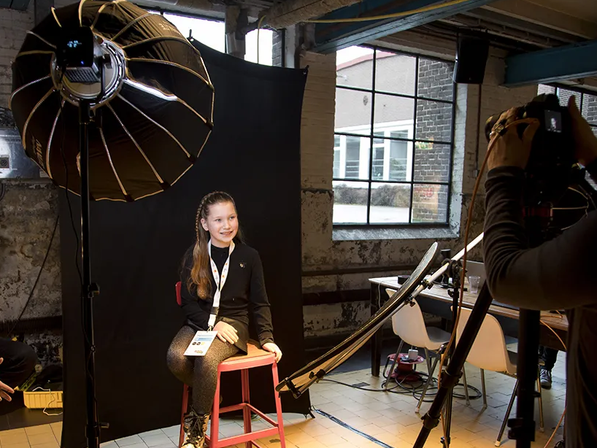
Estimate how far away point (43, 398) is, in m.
3.680
